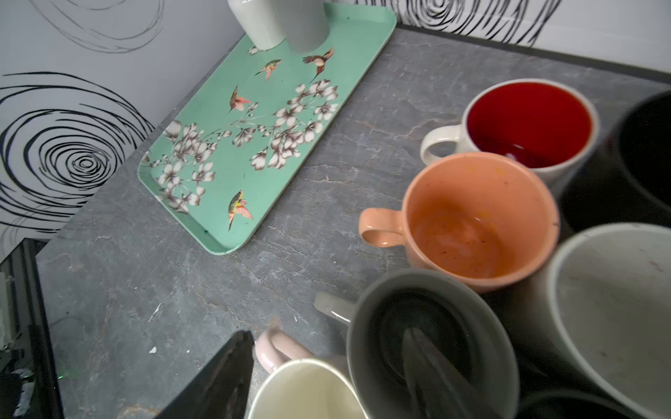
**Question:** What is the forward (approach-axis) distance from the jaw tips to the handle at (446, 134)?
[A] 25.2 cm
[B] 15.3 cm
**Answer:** B

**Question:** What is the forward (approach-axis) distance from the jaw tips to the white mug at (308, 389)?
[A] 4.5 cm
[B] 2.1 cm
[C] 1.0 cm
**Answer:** A

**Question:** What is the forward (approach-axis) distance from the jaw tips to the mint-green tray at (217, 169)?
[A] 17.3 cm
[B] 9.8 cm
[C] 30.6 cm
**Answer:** C

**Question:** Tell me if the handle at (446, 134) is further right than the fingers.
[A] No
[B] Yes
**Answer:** B

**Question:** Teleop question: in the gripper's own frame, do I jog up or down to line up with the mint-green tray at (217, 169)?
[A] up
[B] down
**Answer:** B

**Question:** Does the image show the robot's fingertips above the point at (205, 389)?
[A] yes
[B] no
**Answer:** A

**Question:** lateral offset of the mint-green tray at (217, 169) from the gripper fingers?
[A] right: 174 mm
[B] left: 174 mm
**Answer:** B

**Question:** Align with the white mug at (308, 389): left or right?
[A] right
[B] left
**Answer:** B

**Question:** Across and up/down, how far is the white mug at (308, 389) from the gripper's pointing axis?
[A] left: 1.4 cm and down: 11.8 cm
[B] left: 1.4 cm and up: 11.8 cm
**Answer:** A

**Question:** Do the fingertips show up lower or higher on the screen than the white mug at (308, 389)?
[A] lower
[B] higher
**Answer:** B

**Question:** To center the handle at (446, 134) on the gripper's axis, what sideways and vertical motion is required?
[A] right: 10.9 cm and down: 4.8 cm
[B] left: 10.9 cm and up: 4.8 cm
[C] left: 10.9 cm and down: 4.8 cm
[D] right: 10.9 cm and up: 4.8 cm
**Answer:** D

